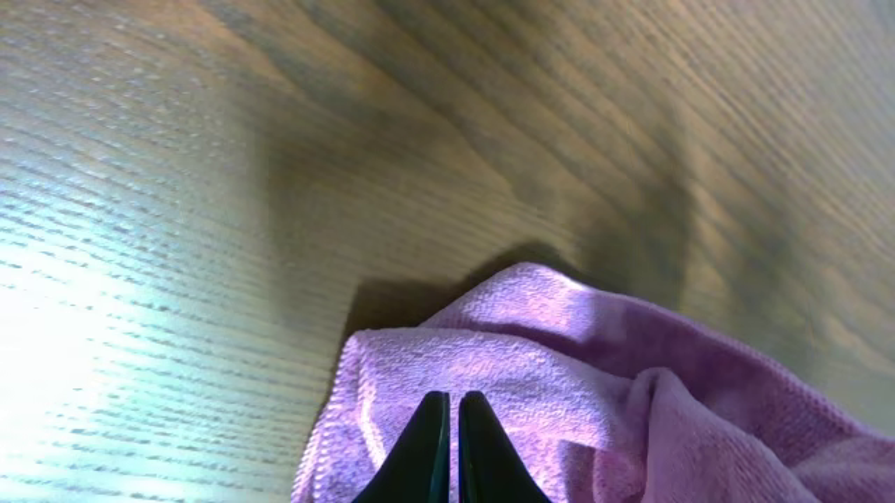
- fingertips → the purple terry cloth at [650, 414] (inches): 4.7
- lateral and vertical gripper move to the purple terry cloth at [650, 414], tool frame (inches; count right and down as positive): [3.1, 2.5]
